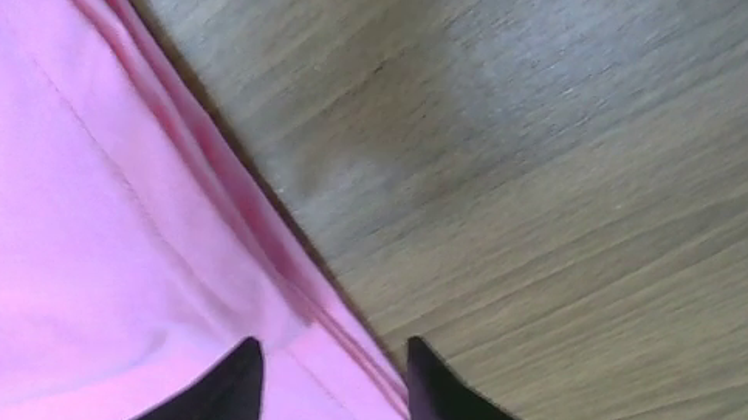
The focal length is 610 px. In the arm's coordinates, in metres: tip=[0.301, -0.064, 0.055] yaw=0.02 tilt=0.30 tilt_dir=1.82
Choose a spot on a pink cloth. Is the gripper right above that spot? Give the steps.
Pink cloth: pixel (70, 244)
Going straight down, the gripper lands at: (344, 256)
Error right in the picture ≈ -0.085 m
Error up in the picture ≈ 0.004 m
Picture right, in the arm's axes = (cos(yaw), sin(yaw)) = (cos(0.02), sin(0.02)) = (1.000, 0.020)
Picture up, in the arm's axes = (-sin(yaw), cos(yaw)) = (-0.020, 1.000)
Move = error right × picture right + error up × picture up = -0.085 × (1.000, 0.020) + 0.004 × (-0.020, 1.000) = (-0.085, 0.002) m
Target = tip + move = (0.301, -0.064) + (-0.085, 0.002) = (0.216, -0.062) m
Length of the move = √((-0.085)² + 0.002²) = 0.085 m
Lined up (within 0.02 m)? 0.085 ≥ 0.02, so no
